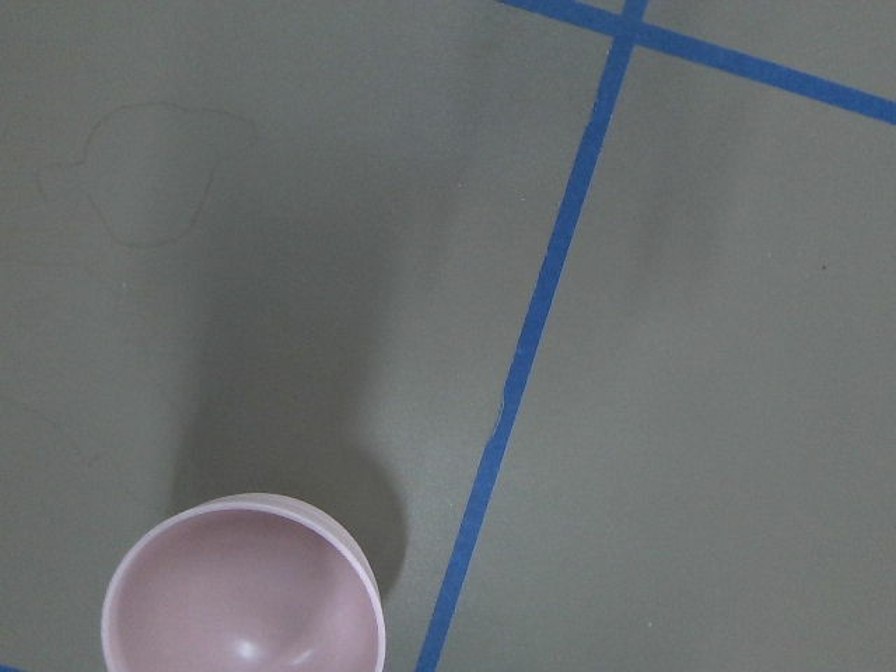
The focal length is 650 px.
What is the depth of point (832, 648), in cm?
33.3
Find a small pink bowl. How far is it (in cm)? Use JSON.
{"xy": [240, 594], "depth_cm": 32.3}
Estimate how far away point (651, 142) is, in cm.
30.8
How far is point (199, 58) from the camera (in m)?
0.304
